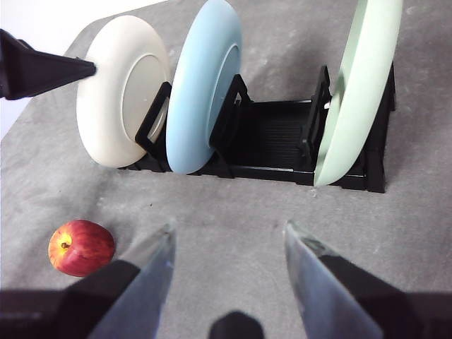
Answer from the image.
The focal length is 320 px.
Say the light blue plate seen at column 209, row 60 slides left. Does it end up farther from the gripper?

yep

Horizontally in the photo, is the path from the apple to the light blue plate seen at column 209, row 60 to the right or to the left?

right

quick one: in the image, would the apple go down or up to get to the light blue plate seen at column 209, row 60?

up

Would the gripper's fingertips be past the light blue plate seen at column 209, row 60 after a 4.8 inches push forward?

nope

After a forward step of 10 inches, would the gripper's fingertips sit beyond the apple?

yep

